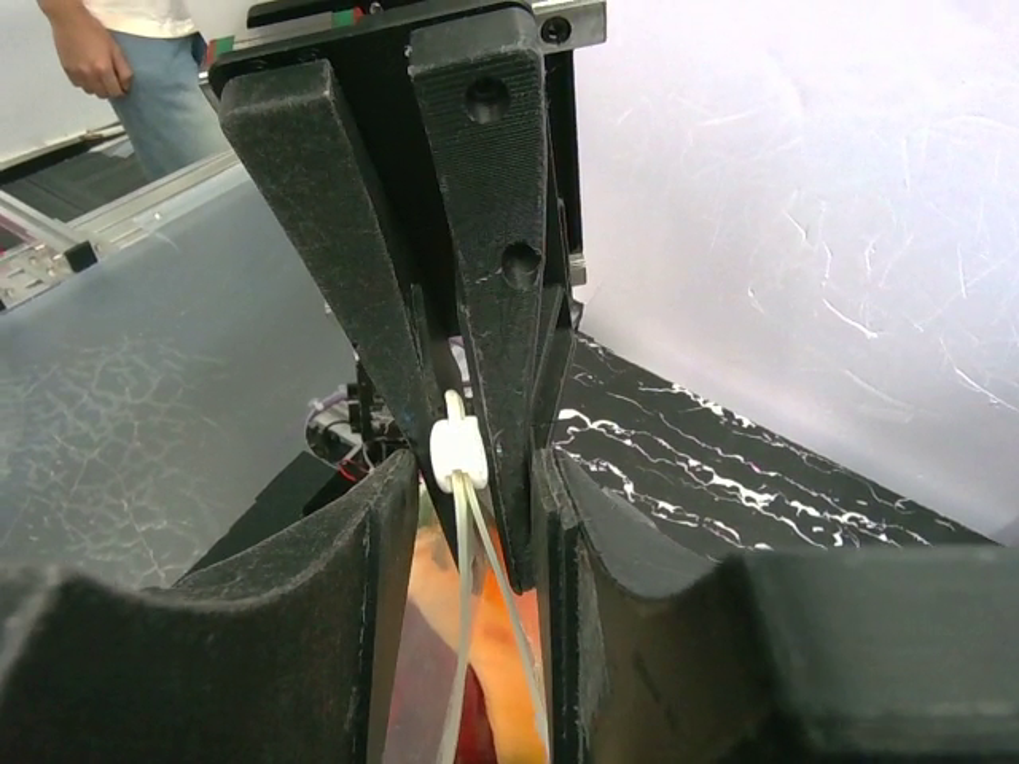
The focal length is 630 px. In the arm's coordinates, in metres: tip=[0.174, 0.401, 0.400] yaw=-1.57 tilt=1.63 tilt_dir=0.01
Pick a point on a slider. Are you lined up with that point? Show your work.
Slider: at (457, 452)
Spot straight below the gripper: (476, 458)
Offset right in the image ≈ -0.005 m
Offset up in the image ≈ -0.004 m
Image right, in the arm's axes = (cos(yaw), sin(yaw)) = (cos(-1.57), sin(-1.57)) = (0.001, -1.000)
Image up, in the arm's axes = (-sin(yaw), cos(yaw)) = (1.000, 0.001)
Move = offset right * image right + offset up * image up = -0.005 * (0.001, -1.000) + (-0.004) * (1.000, 0.001) = (-0.004, 0.005) m
New position = tip + move = (0.174, 0.401) + (-0.004, 0.005) = (0.170, 0.406) m
Length of the move = sqrt((-0.004)^2 + 0.005^2) = 0.006 m
Lined up (within 0.02 m)? 0.006 < 0.02, so yes
